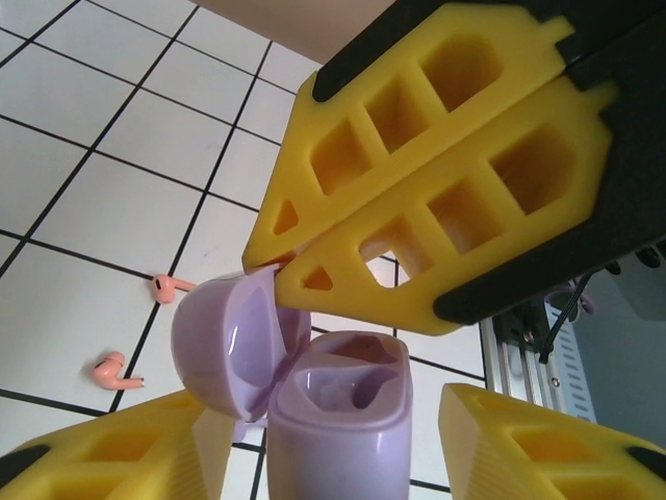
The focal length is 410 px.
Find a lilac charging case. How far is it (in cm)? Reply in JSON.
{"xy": [338, 422], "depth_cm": 5.4}
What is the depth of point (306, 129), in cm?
7.4
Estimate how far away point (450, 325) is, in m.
0.065
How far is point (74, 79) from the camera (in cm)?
38.3
